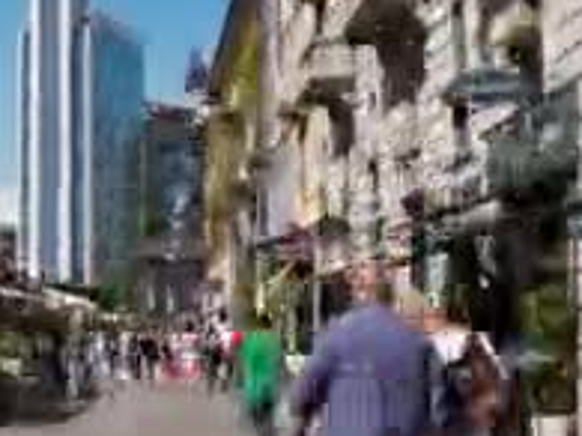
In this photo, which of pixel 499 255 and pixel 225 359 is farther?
pixel 225 359

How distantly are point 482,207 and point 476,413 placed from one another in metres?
13.4

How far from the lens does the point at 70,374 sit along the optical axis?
37.8 m

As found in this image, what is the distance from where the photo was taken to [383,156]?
30.9m

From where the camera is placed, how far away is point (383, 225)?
99.6ft

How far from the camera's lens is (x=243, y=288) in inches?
2410

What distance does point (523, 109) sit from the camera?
65.3ft

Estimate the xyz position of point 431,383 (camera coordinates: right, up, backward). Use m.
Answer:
(0.61, -0.73, -7.26)

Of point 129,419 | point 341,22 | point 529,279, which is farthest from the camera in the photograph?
point 341,22

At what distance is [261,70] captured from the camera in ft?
191

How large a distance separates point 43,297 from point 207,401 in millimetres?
4391

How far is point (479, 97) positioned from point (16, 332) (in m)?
21.3

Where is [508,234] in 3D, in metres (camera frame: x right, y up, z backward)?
(2.71, -0.22, -20.93)

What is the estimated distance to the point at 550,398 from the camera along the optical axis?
17.9 metres

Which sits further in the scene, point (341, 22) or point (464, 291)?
point (341, 22)

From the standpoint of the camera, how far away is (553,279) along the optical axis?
64.7ft

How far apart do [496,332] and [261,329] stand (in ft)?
12.1

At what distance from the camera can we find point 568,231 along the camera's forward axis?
18.4 meters

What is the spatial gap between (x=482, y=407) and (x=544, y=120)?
11.3m

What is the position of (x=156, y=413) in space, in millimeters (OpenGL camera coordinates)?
(-2389, -3486, -29060)

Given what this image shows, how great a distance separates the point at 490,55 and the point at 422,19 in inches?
177

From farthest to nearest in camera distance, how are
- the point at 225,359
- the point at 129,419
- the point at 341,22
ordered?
the point at 225,359
the point at 341,22
the point at 129,419

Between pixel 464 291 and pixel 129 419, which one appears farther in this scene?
pixel 129 419
